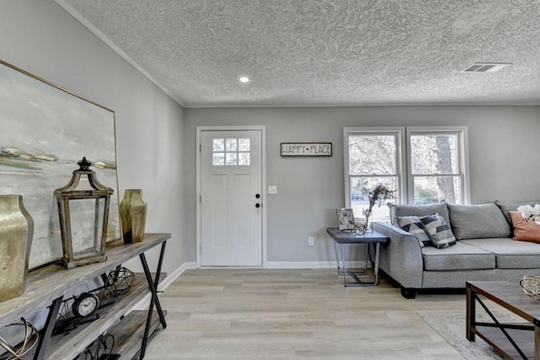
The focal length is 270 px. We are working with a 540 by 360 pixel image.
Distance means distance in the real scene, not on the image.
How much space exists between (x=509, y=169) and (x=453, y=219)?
133cm

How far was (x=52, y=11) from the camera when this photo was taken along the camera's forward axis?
1.63 metres

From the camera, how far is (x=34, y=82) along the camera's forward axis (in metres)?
1.44

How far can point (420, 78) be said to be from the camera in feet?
9.50

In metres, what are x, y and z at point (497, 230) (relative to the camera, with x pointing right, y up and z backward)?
(2.83, -0.63, -3.31)

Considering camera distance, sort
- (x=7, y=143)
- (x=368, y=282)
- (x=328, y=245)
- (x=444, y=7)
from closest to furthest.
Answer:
(x=7, y=143), (x=444, y=7), (x=368, y=282), (x=328, y=245)

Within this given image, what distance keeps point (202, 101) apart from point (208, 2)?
209 cm

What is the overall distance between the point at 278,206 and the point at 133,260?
2.00 metres

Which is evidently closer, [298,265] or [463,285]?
[463,285]

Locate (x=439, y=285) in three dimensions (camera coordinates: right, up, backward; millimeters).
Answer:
(1757, -1094, -2768)

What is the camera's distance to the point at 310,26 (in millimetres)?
1929

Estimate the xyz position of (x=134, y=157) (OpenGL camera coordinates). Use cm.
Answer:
(-125, 20, -252)

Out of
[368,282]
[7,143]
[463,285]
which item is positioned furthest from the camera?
[368,282]

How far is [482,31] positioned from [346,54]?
0.98 meters

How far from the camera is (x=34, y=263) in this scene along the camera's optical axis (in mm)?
1331

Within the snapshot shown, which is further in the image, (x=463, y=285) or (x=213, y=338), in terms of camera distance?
(x=463, y=285)

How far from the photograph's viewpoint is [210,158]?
394 centimetres

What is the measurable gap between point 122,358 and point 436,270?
2850mm

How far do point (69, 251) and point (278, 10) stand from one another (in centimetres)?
182

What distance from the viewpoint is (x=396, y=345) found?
6.56ft

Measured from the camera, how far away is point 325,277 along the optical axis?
11.4 feet

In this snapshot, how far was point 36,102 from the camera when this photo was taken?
4.73 feet
